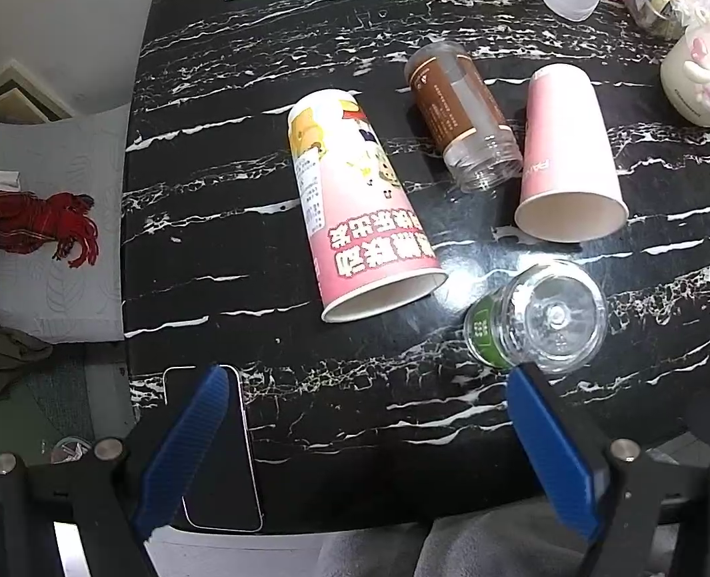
What is the distance between the camera and the surface at (443, 120), in mm? Tell me briefly. Answer: 294 millimeters or so.
Could you work out the distance between the surface at (617, 456) and the surface at (247, 437), in mm? Tell me briefly. Answer: Just about 299 millimeters.
Distance, the surface at (443, 120) to the surface at (385, 103), in mm? Tell me briefly. Answer: Looks like 83 millimeters.
Please give distance of the surface at (181, 540) from the surface at (633, 157). Give it in mm. Tell me briefly. Answer: About 1465 millimeters.
How much distance separates the camera from the surface at (333, 69), in mm? Tell me briefly. Answer: The surface at (333, 69) sits about 363 millimeters away.
From this vantage point, how far off is the surface at (385, 103), in mm? Tell me briefly. Answer: Roughly 353 millimeters.
